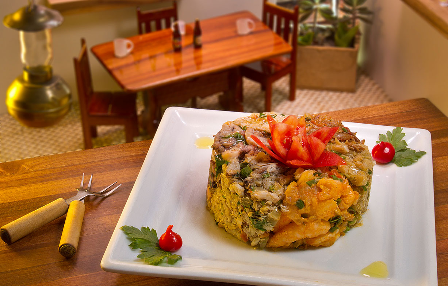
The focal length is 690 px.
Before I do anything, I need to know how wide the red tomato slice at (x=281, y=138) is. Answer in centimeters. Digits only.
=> 1.5
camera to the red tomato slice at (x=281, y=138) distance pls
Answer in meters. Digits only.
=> 0.562
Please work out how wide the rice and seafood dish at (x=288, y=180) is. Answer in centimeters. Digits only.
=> 12.9
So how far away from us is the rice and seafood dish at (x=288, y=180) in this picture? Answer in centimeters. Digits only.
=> 54.7
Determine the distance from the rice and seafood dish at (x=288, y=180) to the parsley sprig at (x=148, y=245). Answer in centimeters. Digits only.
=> 12.1
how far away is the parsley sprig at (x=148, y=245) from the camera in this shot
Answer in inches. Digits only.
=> 20.5
